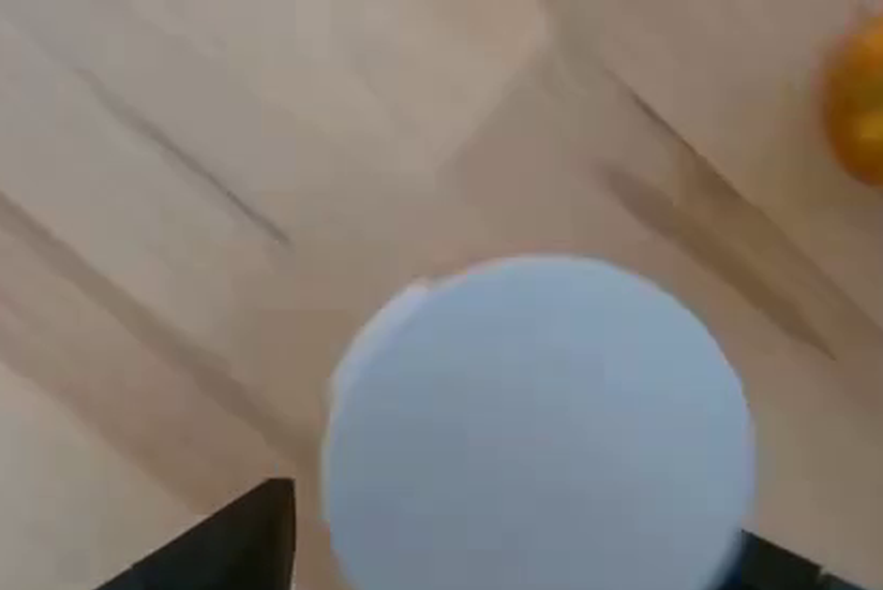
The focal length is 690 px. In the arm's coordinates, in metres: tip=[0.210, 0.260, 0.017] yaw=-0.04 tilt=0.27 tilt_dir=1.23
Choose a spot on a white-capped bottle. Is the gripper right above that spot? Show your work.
White-capped bottle: pixel (539, 464)
Going straight down, the gripper lands at: (463, 506)
Error right in the picture ≈ 0.000 m
Error up in the picture ≈ 0.015 m
Picture right, in the arm's axes = (cos(yaw), sin(yaw)) = (cos(-0.04), sin(-0.04)) = (0.999, -0.040)
Picture up, in the arm's axes = (-sin(yaw), cos(yaw)) = (0.040, 0.999)
Move = error right × picture right + error up × picture up = 0.000 × (0.999, -0.040) + 0.015 × (0.040, 0.999) = (0.001, 0.015) m
New position = tip + move = (0.210, 0.260) + (0.001, 0.015) = (0.211, 0.275) m
Length of the move = √(0.001² + 0.015²) = 0.015 m
Lined up (within 0.02 m)? 0.015 < 0.02, so yes
